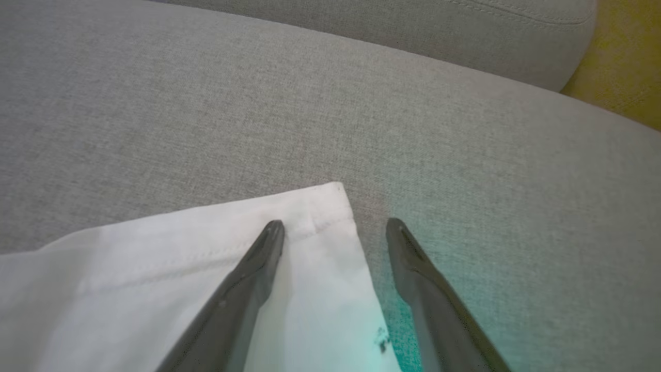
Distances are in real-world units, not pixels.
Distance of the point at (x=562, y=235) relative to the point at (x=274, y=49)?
17.6 centimetres
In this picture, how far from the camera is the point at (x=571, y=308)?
10.5 centimetres
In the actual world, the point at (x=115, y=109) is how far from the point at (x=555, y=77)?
38.6 centimetres
